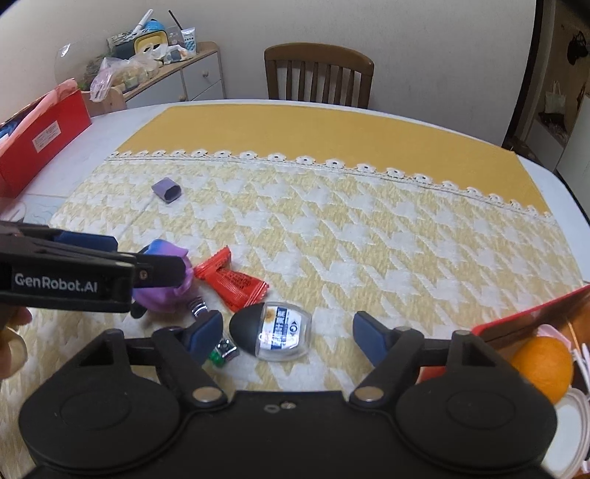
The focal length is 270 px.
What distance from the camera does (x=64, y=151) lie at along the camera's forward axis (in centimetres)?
42.3

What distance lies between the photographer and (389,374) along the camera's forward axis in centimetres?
6.4

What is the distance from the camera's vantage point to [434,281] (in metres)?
0.20

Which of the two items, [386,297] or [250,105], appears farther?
[250,105]

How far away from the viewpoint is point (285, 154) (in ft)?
1.04

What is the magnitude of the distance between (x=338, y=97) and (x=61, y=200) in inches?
36.74

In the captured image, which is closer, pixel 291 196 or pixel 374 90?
pixel 291 196

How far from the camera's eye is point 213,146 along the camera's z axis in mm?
341

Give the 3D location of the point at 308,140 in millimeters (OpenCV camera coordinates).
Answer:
(25, -144, 338)

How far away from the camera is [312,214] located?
25.1cm

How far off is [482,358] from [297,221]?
0.649 ft

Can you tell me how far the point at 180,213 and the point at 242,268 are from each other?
9.9 cm

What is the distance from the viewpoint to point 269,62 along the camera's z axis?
890 mm

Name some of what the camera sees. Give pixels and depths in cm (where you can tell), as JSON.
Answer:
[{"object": "red box", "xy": [41, 136]}, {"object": "red snack wrapper", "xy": [232, 278], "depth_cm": 19.1}, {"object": "orange", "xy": [546, 363]}]

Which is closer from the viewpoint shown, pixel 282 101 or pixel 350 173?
pixel 350 173

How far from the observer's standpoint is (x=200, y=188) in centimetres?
28.3

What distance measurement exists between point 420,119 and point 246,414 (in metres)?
1.22

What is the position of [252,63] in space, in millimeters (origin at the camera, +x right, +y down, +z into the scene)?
(-154, -777, 932)
